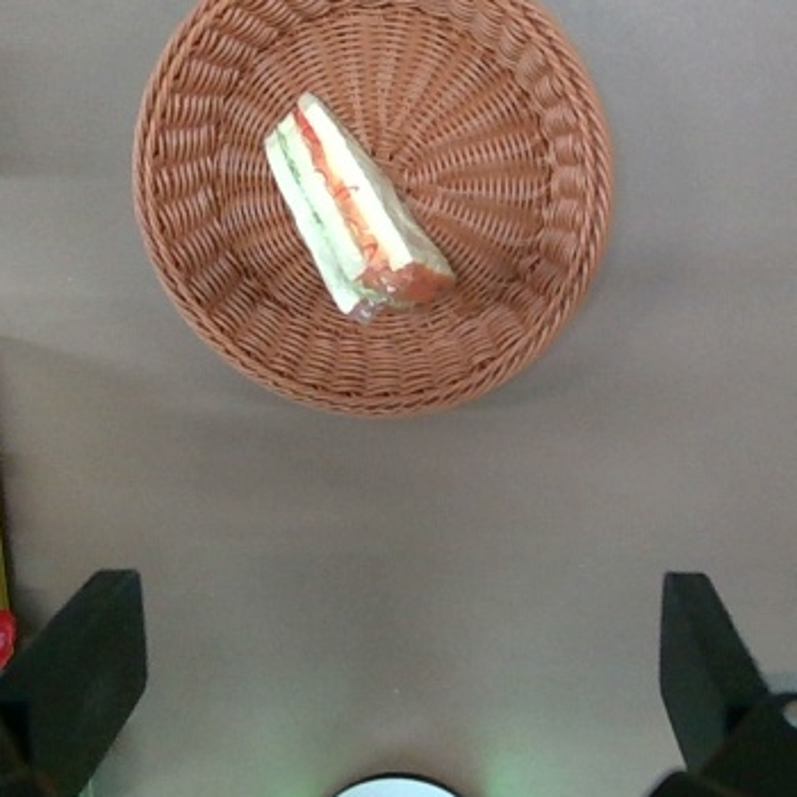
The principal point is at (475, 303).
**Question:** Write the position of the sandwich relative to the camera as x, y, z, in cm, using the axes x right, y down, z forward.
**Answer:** -6.7, -5.1, 49.8

